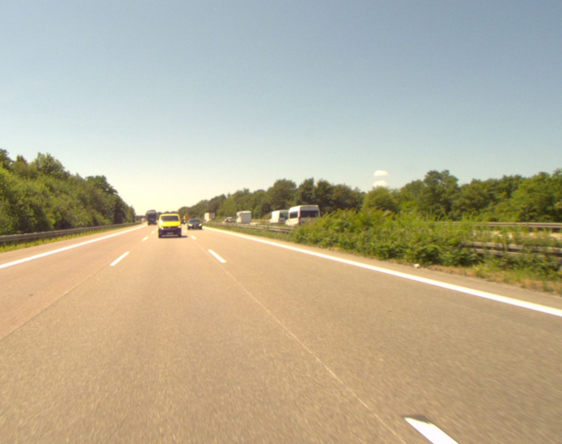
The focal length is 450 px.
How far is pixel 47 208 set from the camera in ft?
145

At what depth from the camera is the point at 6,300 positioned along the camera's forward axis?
8271 mm

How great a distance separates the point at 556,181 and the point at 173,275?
296ft

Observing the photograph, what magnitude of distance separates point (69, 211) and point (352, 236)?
49.4 m

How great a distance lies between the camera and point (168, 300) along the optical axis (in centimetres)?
864

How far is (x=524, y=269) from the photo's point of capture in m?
12.0

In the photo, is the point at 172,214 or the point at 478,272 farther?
the point at 172,214

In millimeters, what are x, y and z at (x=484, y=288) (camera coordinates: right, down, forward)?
(4137, 1448, 11117)

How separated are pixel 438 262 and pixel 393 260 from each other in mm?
1775

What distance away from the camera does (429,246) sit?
1509cm

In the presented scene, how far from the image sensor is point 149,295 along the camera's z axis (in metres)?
9.06

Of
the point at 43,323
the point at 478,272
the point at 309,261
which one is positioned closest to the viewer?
the point at 43,323

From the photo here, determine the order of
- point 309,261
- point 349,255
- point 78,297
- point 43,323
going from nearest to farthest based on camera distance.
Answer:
1. point 43,323
2. point 78,297
3. point 309,261
4. point 349,255

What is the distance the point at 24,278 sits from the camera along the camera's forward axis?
11.5 metres

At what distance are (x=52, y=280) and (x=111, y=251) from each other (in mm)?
10287

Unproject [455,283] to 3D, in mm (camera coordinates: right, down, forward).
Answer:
(3815, 1431, 11797)

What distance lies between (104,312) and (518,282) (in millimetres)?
9151

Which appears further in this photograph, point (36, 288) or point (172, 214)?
point (172, 214)

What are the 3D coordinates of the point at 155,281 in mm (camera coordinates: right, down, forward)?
(-3313, 1541, 11238)

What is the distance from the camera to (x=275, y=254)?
1933cm

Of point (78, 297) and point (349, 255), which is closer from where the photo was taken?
point (78, 297)

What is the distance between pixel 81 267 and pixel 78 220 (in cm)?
5181

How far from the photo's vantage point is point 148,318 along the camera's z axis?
7106 mm
